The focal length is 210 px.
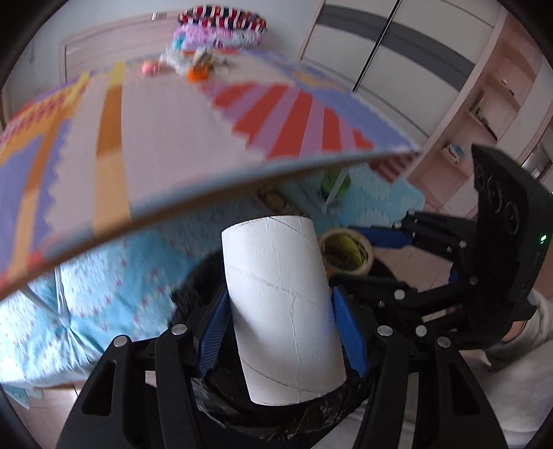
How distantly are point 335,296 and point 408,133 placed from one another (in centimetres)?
178.5

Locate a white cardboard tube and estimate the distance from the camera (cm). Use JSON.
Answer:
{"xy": [282, 304], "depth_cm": 8.8}

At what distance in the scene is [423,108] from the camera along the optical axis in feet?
3.71

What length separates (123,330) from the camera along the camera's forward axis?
0.26 meters

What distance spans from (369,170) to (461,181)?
1.53 metres

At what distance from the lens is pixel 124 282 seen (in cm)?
29.1

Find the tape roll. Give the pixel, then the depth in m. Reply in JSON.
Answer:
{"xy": [346, 250], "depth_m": 0.168}

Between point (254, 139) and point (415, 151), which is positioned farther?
point (415, 151)

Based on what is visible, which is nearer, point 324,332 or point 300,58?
point 324,332

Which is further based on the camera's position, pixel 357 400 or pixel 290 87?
pixel 290 87

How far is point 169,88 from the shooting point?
0.633 ft

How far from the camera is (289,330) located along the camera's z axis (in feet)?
0.28

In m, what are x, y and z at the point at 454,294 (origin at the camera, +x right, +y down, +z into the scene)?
(0.109, 0.036, 0.098)

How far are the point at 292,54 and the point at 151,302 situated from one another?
8.261ft

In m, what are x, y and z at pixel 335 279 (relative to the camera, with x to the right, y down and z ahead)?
(0.036, 0.029, 0.138)

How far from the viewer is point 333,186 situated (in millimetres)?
463

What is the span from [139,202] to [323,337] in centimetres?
12.5

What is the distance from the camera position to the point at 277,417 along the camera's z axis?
0.516 ft

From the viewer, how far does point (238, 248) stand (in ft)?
0.33
